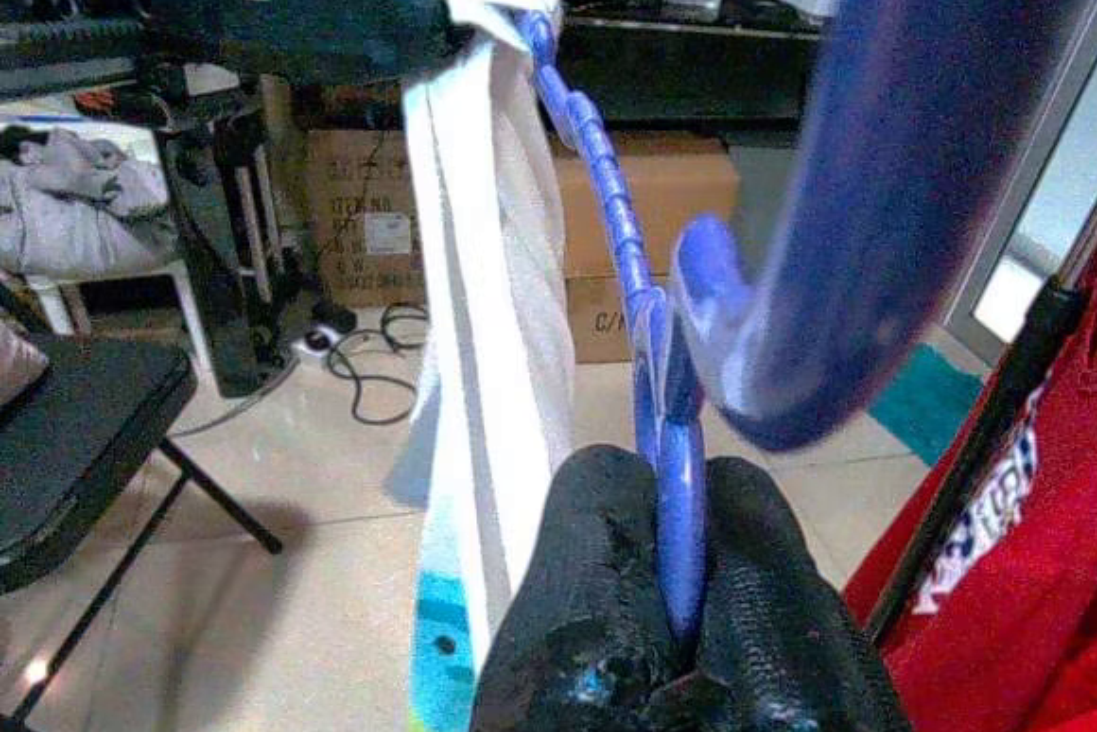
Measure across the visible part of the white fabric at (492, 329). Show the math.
Real size ~ 3.0 cm
Edges: (430, 332), (566, 327)
Size in pixels = sqrt((566 - 430)**2 + (332 - 327)**2) = 136 px
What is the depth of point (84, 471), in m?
0.801
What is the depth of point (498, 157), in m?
0.158
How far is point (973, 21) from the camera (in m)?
0.052
